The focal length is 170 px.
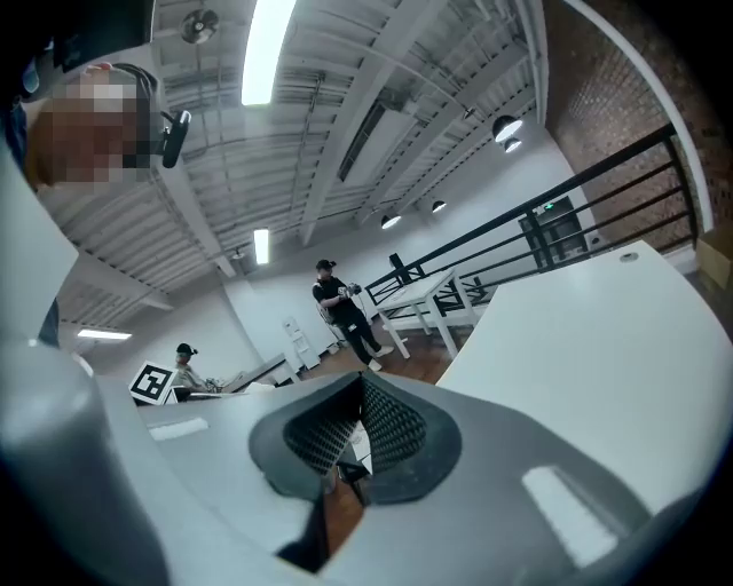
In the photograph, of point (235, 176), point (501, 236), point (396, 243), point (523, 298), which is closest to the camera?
point (523, 298)

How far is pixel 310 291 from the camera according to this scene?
3843 mm

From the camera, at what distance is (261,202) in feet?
7.114

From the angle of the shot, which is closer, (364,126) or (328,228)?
(364,126)

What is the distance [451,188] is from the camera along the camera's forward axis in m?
4.472

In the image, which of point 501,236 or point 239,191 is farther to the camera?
point 501,236

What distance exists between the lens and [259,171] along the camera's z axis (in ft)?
5.450

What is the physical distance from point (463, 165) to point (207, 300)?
7206mm

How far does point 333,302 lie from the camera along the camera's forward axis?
6.189 ft

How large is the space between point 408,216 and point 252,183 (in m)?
4.972

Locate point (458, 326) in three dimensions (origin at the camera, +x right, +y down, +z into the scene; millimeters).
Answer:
(1102, 462, 1877)

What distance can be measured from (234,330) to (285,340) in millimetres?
1124

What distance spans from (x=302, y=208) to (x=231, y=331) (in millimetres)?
2864

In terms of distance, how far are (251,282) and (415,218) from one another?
17.731 ft

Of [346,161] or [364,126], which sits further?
[346,161]

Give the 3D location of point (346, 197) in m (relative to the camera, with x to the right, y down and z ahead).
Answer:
(-0.404, -1.936, 3.455)

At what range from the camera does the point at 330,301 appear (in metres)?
1.888

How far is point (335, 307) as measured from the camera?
1993 millimetres

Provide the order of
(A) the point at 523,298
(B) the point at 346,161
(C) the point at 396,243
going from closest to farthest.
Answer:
(A) the point at 523,298 < (B) the point at 346,161 < (C) the point at 396,243

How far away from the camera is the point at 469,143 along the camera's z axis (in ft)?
9.597

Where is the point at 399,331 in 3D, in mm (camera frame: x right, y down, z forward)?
(567, 734, 2831)

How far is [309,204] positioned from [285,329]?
8.201 ft

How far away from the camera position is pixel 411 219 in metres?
5.691
